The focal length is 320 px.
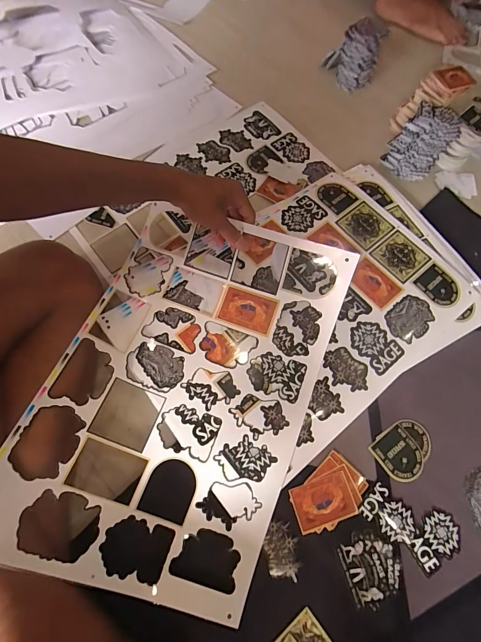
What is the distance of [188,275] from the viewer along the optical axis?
496 millimetres

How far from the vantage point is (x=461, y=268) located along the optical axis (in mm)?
516

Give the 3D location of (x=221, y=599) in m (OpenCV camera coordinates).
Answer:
(-0.022, 0.326, 0.373)

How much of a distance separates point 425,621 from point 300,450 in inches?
9.80

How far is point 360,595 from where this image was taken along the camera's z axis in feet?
1.28

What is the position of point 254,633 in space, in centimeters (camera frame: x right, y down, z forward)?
(1.6, 36.0, 36.8)

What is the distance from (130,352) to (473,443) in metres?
0.51

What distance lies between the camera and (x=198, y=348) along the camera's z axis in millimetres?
457

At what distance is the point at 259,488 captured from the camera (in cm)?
40.5

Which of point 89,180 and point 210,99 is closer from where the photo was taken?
point 89,180

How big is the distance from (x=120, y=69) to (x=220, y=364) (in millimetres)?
672

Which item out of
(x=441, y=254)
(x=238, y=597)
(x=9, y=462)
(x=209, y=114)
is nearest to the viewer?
(x=9, y=462)

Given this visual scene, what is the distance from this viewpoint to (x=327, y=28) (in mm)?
764

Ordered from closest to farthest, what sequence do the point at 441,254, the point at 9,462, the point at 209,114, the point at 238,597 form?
the point at 9,462 < the point at 238,597 < the point at 441,254 < the point at 209,114

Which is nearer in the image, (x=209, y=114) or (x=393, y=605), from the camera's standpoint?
(x=393, y=605)

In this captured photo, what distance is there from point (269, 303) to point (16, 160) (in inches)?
12.99

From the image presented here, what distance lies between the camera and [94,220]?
1.850ft

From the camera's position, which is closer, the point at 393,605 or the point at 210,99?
the point at 393,605

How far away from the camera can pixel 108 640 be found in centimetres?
31.3

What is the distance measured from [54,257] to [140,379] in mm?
197

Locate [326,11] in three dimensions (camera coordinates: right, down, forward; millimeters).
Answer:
(201, -720, 740)

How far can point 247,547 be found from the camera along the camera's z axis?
1.293 feet

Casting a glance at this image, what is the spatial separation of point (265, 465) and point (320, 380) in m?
0.13
